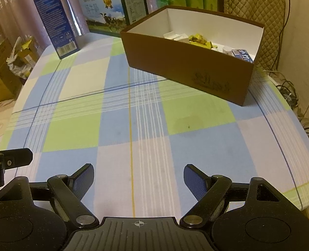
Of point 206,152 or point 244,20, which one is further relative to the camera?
point 244,20

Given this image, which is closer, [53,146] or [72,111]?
[53,146]

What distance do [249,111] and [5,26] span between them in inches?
78.71

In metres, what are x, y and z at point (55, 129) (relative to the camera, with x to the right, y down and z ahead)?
(-0.244, 0.010, 0.404)

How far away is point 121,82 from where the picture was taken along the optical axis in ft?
1.567

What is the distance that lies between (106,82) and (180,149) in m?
0.287

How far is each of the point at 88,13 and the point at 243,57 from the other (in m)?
0.630

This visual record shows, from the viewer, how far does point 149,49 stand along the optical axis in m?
0.416

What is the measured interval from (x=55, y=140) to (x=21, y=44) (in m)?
1.087

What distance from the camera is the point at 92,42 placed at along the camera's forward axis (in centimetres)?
66.1

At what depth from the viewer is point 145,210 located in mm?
270

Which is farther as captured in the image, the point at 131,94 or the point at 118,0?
the point at 118,0

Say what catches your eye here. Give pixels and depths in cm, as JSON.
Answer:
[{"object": "checked tablecloth", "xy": [115, 112], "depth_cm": 41.3}, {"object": "blue-and-white carton", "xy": [242, 54], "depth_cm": 44.2}, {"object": "tall blue carton", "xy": [56, 25], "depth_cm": 51.3}, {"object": "brown open box", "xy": [188, 69], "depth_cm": 39.4}, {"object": "yellow packet", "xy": [198, 39], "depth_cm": 49.0}]

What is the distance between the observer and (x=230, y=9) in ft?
2.148

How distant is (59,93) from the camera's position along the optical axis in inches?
19.28

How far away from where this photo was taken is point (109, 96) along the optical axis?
45.1 centimetres

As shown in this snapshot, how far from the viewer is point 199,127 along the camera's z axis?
35.9 cm

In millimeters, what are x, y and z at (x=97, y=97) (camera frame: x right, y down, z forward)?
(-148, -75, 455)
